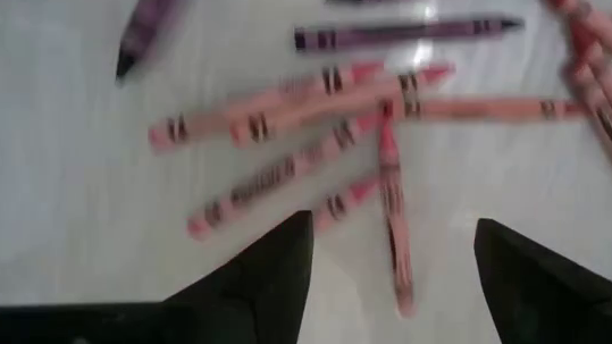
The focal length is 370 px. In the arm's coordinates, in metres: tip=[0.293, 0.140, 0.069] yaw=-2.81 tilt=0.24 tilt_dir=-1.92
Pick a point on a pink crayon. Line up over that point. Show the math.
Pink crayon: at (186, 128)
Where the gripper would land: (367, 196)
Offset right in the image ≈ -0.069 m
Offset up in the image ≈ 0.029 m
Image right, in the arm's axes = (cos(yaw), sin(yaw)) = (cos(-2.81), sin(-2.81)) = (-0.946, -0.326)
Image up, in the arm's axes = (-sin(yaw), cos(yaw)) = (0.326, -0.946)
Move = offset right × image right + offset up × image up = -0.069 × (-0.946, -0.326) + 0.029 × (0.326, -0.946) = (0.075, -0.005) m
Target = tip + move = (0.293, 0.140) + (0.075, -0.005) = (0.368, 0.135) m
Distance to move = √(0.075² + (-0.005)²) = 0.075 m
Lined up before the move (within 0.02 m)? 0.075 ≥ 0.02, so no
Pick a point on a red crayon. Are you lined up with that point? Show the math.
Red crayon: at (391, 172)
Where the gripper would land: (367, 196)
Offset right in the image ≈ 0.010 m
Offset up in the image ≈ 0.009 m
Image right, in the arm's axes = (cos(yaw), sin(yaw)) = (cos(-2.81), sin(-2.81)) = (-0.946, -0.326)
Image up, in the arm's axes = (-sin(yaw), cos(yaw)) = (0.326, -0.946)
Move = offset right × image right + offset up × image up = 0.010 × (-0.946, -0.326) + 0.009 × (0.326, -0.946) = (-0.007, -0.012) m
Target = tip + move = (0.293, 0.140) + (-0.007, -0.012) = (0.286, 0.128) m
Distance to move = √((-0.007)² + (-0.012)²) = 0.014 m
Lined up (within 0.02 m)? 0.014 < 0.02, so yes
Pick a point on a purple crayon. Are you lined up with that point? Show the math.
Purple crayon: at (335, 39)
Where the gripper would land: (367, 196)
Offset right in the image ≈ -0.014 m
Offset up in the image ≈ 0.062 m
Image right, in the arm's axes = (cos(yaw), sin(yaw)) = (cos(-2.81), sin(-2.81)) = (-0.946, -0.326)
Image up, in the arm's axes = (-sin(yaw), cos(yaw)) = (0.326, -0.946)
Move = offset right × image right + offset up × image up = -0.014 × (-0.946, -0.326) + 0.062 × (0.326, -0.946) = (0.033, -0.054) m
Target = tip + move = (0.293, 0.140) + (0.033, -0.054) = (0.326, 0.086) m
Distance to move = √(0.033² + (-0.054)²) = 0.063 m
Lined up (within 0.02 m)? 0.063 ≥ 0.02, so no
